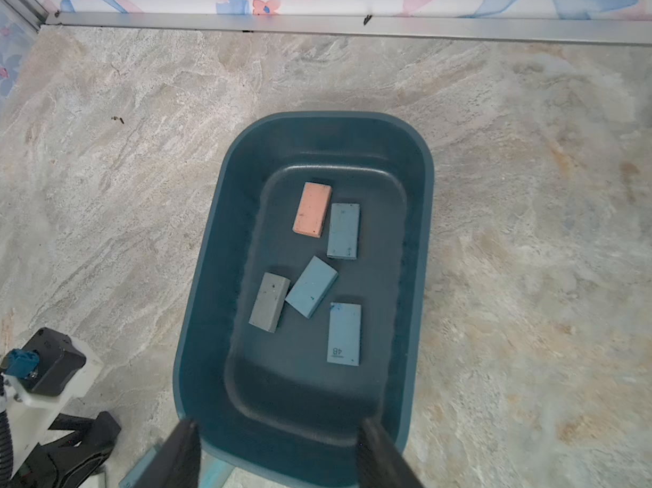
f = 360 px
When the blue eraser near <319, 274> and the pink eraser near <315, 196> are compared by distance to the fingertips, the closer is the blue eraser.
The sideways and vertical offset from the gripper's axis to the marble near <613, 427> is 21.5 cm to the right and 11.9 cm down.
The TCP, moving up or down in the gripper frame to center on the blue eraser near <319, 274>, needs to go 7.4 cm down.
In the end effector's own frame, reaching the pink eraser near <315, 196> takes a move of 2.9 cm to the right, 2.7 cm down and 24.1 cm forward.
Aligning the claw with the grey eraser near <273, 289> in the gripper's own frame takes 0.8 cm to the left and 8.9 cm down.
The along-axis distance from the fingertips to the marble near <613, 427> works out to 9.5 cm.
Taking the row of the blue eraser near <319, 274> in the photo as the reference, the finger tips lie below it.
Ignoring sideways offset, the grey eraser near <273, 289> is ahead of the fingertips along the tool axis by 19.3 cm.
